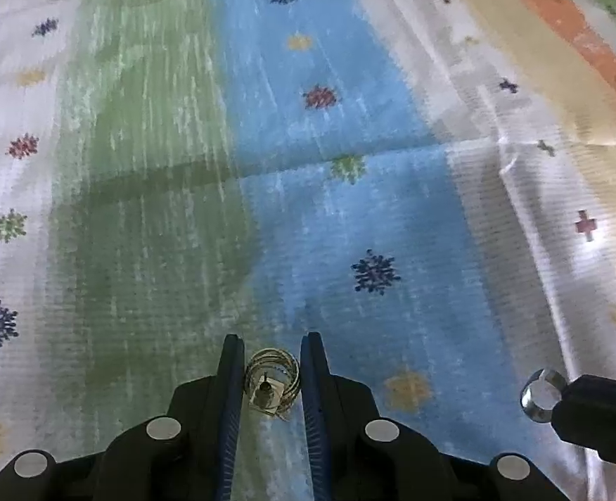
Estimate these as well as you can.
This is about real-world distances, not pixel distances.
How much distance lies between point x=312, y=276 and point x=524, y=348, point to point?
11.4 cm
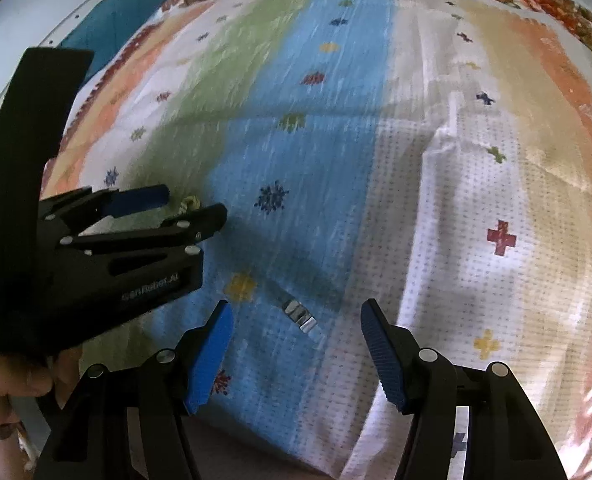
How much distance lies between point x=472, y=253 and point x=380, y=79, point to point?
14.5 cm
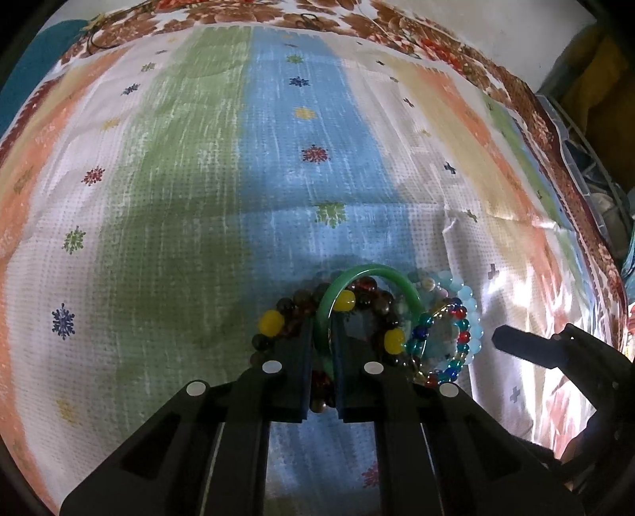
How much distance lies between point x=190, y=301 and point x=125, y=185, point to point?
10.2 cm
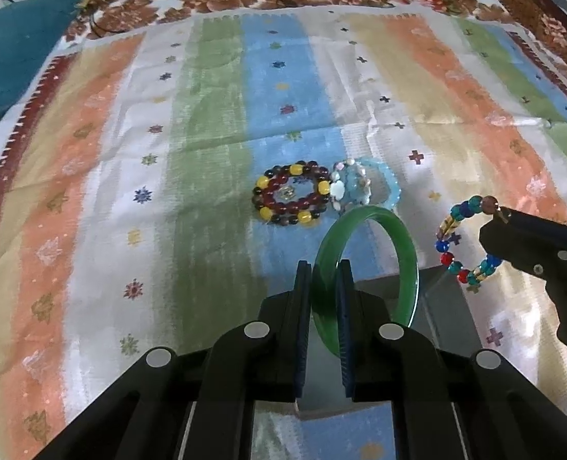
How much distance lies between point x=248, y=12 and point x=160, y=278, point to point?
58.9 cm
